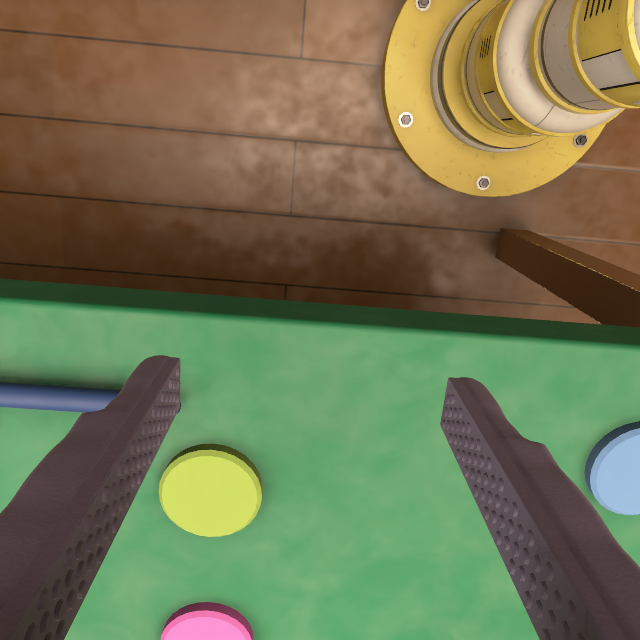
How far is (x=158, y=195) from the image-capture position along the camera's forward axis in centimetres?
104.3

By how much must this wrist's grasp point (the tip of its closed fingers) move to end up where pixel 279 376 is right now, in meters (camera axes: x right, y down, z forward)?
(-0.025, 0.016, 0.194)

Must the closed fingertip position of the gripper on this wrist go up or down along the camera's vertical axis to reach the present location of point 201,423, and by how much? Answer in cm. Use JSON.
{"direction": "down", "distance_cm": 4.9}

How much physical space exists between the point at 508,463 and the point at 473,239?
101.5cm

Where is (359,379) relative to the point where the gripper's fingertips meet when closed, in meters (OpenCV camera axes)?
(0.028, 0.018, 0.196)

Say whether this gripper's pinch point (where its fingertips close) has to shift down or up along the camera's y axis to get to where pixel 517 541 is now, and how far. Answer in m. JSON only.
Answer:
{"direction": "down", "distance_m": 0.022}

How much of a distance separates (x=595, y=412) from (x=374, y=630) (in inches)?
9.52

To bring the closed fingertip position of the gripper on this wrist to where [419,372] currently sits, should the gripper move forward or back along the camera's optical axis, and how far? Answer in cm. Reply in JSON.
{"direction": "forward", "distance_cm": 19.5}

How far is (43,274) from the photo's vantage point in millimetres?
1088

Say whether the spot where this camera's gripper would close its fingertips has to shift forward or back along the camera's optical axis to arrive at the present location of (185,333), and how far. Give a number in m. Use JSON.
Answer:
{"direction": "forward", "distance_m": 0.183}

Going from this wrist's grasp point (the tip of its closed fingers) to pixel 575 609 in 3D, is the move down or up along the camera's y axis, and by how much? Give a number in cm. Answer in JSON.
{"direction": "down", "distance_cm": 2.4}

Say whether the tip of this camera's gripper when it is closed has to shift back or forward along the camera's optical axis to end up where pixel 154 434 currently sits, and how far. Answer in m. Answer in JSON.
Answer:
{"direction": "back", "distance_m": 0.029}

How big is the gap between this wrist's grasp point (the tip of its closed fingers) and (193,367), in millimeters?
208

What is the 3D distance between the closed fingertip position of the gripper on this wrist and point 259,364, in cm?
19.5

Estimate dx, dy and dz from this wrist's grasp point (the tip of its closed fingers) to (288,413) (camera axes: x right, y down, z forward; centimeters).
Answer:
(-1.9, 4.2, 20.3)

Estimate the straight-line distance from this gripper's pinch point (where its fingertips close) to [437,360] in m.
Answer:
0.208

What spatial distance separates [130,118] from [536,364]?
2.957ft

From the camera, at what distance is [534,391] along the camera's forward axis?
1.206ft

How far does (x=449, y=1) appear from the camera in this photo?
908 mm

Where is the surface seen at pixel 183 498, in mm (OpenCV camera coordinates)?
(-95, 124, 376)
